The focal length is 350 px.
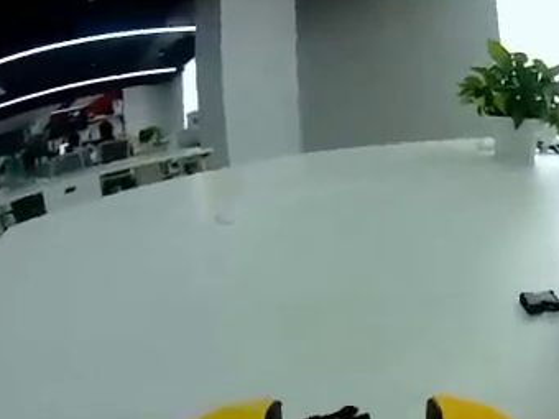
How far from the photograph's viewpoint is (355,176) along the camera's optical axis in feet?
2.176

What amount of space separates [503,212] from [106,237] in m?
0.530

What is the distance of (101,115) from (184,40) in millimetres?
1752

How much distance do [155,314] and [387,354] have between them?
162 mm

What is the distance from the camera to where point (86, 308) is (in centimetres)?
24.8

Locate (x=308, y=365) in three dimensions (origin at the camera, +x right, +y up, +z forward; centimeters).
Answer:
(1.3, -8.0, 16.7)

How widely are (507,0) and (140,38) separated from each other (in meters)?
4.568

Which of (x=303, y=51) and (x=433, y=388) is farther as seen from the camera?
(x=303, y=51)

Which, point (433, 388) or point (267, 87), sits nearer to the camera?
point (433, 388)

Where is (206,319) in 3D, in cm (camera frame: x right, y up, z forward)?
(-5.1, -7.2, 22.3)

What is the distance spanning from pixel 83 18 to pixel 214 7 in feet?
7.061

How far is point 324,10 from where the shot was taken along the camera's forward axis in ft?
10.828

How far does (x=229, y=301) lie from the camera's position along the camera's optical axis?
24.5 cm

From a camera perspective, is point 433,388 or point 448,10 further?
point 448,10

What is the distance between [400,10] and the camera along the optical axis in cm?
253.9

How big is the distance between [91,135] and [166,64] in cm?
165.6

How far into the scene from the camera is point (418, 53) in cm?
250.7

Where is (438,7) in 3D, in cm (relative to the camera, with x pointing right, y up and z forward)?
(116.8, 166.2, 223.9)

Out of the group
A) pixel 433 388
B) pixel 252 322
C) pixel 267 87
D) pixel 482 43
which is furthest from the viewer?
pixel 267 87

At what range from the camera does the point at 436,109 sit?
8.175 feet

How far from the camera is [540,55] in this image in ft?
5.635

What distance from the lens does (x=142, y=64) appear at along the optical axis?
5051 millimetres

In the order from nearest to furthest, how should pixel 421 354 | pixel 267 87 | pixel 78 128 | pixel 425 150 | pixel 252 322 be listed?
pixel 421 354 → pixel 252 322 → pixel 425 150 → pixel 267 87 → pixel 78 128
